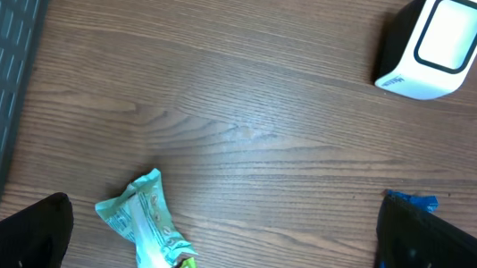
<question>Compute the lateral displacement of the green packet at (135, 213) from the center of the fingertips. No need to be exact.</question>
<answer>Left by 9 cm</answer>
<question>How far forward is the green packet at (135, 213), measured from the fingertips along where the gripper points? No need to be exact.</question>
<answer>~16 cm</answer>
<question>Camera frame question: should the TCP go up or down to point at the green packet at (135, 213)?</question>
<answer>Down</answer>
